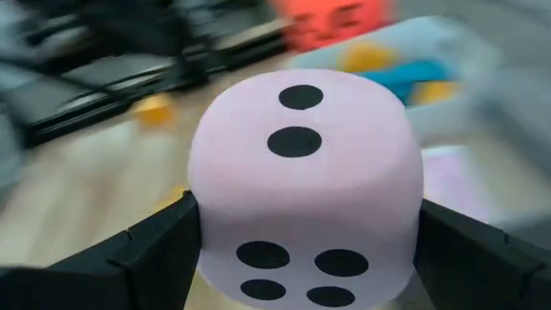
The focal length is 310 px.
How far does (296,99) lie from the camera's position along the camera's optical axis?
0.102 metres

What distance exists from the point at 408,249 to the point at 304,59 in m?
0.355

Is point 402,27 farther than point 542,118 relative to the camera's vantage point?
Yes

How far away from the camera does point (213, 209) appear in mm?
92

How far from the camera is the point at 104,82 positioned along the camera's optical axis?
24.64 inches

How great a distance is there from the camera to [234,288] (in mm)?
114

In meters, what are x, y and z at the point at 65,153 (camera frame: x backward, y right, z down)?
(-0.596, -0.408, -0.003)

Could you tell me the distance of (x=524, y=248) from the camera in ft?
0.219

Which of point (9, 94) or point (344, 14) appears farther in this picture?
point (9, 94)

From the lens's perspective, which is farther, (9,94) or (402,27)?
(9,94)

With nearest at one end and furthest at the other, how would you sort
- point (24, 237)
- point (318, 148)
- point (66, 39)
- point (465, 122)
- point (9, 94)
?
point (318, 148), point (66, 39), point (465, 122), point (24, 237), point (9, 94)

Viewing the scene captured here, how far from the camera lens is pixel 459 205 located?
289 millimetres

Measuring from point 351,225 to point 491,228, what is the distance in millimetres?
35

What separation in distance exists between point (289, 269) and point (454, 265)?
4.7 centimetres

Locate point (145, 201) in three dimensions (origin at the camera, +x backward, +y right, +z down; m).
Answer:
(-0.430, -0.180, 0.064)

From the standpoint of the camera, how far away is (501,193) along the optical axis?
28.5 centimetres

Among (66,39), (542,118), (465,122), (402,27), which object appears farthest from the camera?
(402,27)

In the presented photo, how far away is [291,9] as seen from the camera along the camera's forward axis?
44.7cm

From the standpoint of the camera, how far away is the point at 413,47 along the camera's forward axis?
409mm

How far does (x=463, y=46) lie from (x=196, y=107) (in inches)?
16.73

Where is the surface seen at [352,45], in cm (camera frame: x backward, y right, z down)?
(-40.1, 10.0, -14.2)

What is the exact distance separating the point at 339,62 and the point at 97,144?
0.470 metres
